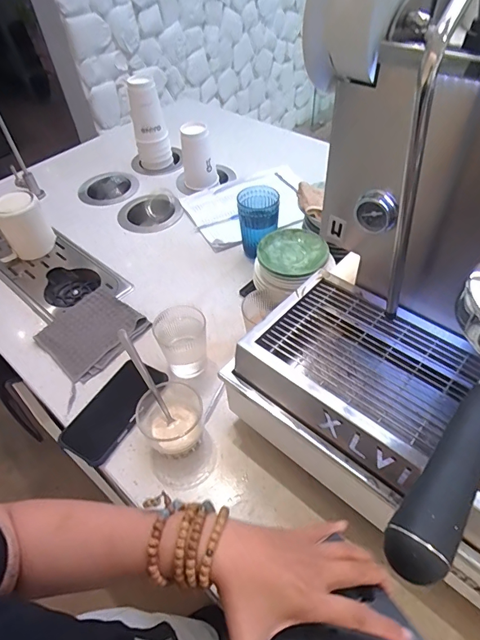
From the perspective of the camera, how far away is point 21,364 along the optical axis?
660mm

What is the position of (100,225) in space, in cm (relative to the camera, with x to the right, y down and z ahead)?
(-31.6, -21.5, 91.5)

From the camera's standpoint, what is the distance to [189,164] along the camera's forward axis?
0.932m

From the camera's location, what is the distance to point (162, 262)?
2.711 ft

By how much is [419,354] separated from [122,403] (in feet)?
1.321

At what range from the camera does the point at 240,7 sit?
6.190ft

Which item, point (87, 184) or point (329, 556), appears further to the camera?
point (87, 184)

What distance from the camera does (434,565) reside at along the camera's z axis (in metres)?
0.222

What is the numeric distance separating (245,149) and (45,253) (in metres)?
0.933

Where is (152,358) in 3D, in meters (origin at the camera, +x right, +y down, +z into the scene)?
(-0.148, 0.066, 0.687)

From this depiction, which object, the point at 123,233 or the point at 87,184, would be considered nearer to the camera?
the point at 123,233

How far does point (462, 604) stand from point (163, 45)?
208.0 cm

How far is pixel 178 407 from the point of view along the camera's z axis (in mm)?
560

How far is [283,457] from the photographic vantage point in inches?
21.33

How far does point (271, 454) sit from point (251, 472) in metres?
0.038

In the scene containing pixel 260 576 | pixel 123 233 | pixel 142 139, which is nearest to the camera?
pixel 260 576

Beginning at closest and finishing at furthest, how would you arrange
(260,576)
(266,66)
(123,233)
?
(260,576), (123,233), (266,66)

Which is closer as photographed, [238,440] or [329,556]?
[329,556]

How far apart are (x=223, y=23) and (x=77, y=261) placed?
5.470 ft

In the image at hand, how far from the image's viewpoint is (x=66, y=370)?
2.122 feet

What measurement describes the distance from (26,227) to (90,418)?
43.1 centimetres

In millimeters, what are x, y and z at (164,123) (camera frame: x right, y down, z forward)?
(-186, -487, 1003)

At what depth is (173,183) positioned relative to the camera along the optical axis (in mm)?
963
